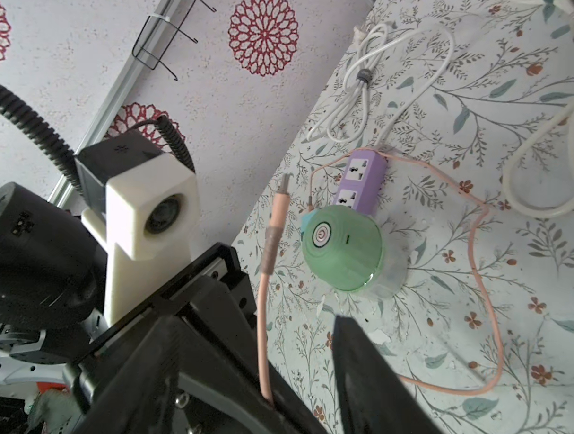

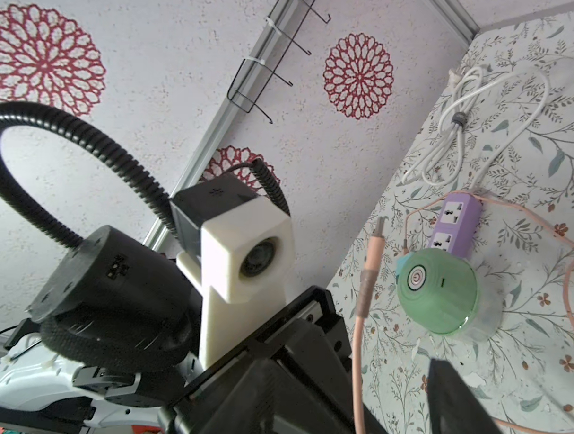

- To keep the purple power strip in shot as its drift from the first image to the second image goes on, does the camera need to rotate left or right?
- right
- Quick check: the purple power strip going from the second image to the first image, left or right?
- left
